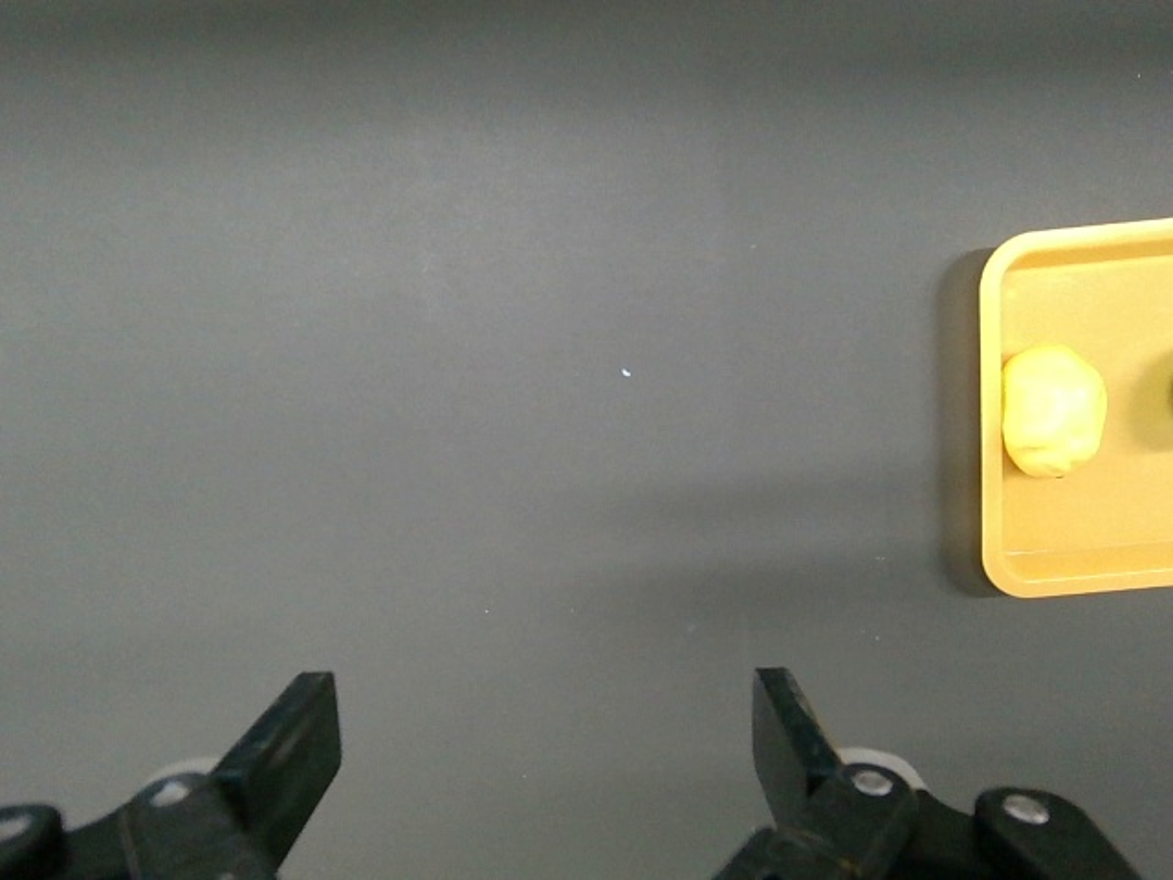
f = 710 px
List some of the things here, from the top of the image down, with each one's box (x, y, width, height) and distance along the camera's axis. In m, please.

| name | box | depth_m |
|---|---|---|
| yellow plastic tray | [981, 220, 192, 378] | 0.509 |
| yellow lemon | [1003, 345, 104, 132] | 0.476 |

